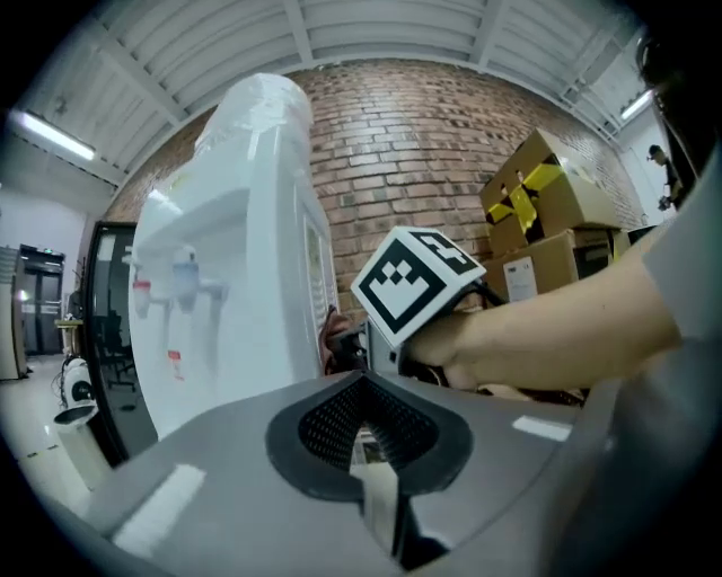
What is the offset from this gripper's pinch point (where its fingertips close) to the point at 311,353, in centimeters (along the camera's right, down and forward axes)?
(-5.9, 1.7, 6.1)

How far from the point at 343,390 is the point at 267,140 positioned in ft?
0.80

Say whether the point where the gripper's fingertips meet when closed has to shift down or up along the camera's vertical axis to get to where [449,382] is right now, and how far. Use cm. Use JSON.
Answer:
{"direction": "down", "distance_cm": 2.5}

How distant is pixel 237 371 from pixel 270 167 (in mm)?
210

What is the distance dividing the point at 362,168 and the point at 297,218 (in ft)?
1.81

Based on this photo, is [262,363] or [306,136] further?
[306,136]

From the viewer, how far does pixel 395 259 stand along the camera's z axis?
0.12 metres

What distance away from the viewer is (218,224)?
0.16 m

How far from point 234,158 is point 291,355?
21.6 centimetres

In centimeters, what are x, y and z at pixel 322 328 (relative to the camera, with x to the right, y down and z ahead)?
(-5.2, 5.6, 22.8)

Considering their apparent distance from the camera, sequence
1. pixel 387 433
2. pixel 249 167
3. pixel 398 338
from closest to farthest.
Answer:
pixel 387 433, pixel 398 338, pixel 249 167

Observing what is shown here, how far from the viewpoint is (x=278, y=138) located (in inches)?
5.52

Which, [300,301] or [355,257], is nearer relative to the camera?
[300,301]

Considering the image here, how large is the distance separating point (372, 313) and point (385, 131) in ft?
2.81

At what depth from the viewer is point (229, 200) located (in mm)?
135

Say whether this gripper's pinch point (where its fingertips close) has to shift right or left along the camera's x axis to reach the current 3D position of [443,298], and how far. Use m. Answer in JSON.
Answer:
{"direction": "right", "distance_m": 0.042}

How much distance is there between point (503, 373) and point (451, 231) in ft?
1.84

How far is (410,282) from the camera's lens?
10.9 centimetres

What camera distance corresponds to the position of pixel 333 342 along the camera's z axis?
198mm

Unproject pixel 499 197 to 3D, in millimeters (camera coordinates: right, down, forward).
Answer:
(386, -250, 359)

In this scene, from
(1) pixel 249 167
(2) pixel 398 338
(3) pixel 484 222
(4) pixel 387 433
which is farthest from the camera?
(3) pixel 484 222

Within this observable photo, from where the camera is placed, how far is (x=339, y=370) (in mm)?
208

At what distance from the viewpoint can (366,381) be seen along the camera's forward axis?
0.10 metres

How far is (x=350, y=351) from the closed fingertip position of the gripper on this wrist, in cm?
7.3

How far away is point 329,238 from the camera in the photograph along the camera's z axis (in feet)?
1.27

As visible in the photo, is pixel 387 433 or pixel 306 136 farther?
pixel 306 136

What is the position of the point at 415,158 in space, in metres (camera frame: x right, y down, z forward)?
(0.226, -0.523, 0.569)
